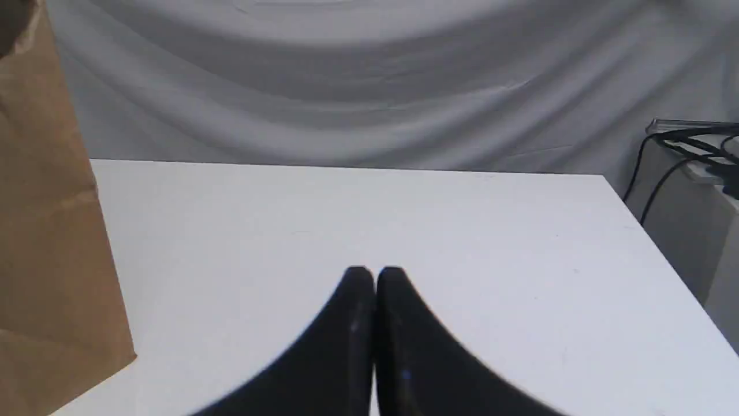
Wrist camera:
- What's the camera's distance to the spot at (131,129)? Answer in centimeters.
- 131.5 cm.
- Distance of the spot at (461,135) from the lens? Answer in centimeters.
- 124.1 cm.
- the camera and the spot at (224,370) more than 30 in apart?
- No.
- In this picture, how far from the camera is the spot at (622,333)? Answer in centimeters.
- 41.3 cm.
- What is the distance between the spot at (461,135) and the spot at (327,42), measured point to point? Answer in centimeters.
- 37.6 cm.
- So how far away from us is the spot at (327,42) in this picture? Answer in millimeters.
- 1131 mm.
